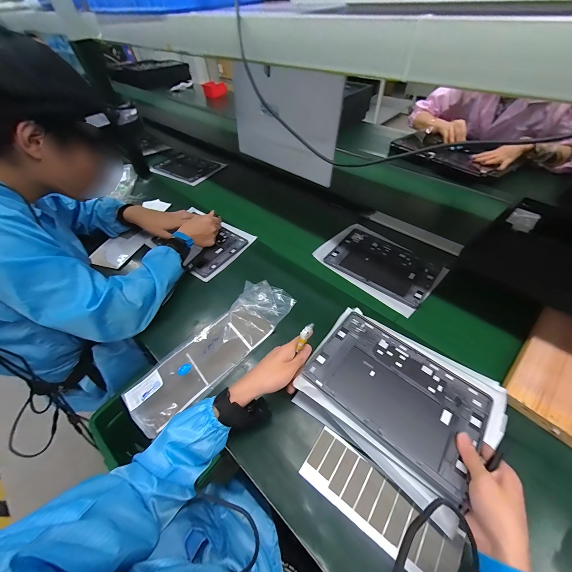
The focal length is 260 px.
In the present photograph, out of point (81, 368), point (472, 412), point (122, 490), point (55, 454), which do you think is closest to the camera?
point (122, 490)

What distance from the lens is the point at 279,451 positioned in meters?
0.415

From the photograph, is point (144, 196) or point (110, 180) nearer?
point (110, 180)

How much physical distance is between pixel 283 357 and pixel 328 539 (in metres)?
0.249

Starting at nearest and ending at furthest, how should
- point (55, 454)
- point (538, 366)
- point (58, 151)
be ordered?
point (538, 366) → point (58, 151) → point (55, 454)

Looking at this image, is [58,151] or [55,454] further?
[55,454]

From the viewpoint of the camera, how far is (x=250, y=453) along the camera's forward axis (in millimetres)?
415

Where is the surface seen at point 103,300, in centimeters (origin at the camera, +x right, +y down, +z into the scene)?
(-35.1, 2.9, 49.6)

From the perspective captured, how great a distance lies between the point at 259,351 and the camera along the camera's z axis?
1.766ft

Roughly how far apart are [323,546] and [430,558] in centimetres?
13.9

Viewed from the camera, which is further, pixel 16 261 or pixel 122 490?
pixel 16 261

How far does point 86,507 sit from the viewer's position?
293 millimetres

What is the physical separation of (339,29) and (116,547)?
88.8 centimetres

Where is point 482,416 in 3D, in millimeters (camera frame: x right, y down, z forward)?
(295, 196, 389)

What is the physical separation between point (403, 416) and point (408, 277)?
35.6 cm

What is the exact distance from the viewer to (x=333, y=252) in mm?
705

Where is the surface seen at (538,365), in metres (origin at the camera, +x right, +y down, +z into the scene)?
(0.443, 0.140, 0.454)

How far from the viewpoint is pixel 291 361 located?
42.0 cm

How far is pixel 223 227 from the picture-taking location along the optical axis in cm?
77.2

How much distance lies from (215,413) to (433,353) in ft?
1.251

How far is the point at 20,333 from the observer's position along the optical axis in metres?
0.518

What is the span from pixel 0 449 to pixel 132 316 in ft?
4.419

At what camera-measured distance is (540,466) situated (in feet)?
1.232
